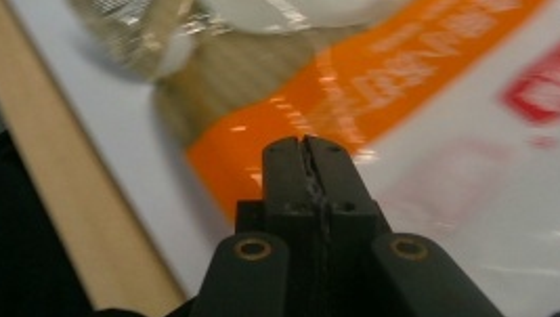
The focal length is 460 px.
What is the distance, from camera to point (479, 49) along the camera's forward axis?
153 mm

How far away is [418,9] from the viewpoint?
169 mm

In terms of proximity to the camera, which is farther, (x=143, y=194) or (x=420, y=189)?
(x=143, y=194)

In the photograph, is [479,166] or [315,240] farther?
[479,166]

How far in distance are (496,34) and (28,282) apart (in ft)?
0.798

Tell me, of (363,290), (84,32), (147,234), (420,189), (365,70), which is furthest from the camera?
(84,32)

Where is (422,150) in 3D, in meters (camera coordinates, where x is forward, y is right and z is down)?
(0.137, 0.042, -0.003)

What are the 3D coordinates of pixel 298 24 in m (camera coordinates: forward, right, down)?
(0.168, 0.007, -0.050)

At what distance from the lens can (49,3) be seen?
0.770 ft

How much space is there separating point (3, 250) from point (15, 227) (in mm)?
15

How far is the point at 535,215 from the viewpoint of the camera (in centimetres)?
15.8

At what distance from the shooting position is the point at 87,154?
0.199 metres

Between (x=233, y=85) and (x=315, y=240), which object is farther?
(x=233, y=85)

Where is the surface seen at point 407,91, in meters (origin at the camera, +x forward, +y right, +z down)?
(0.150, 0.041, -0.022)

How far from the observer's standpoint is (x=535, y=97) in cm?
14.2

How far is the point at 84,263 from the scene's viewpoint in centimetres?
17.9

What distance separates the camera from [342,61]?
157 mm

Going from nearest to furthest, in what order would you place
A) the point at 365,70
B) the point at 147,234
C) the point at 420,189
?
1. the point at 420,189
2. the point at 365,70
3. the point at 147,234

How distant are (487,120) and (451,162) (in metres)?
0.018

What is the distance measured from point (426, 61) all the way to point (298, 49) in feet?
0.144

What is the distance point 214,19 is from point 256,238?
0.125 meters

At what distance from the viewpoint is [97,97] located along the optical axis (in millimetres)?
202

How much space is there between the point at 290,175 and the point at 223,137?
0.060 m
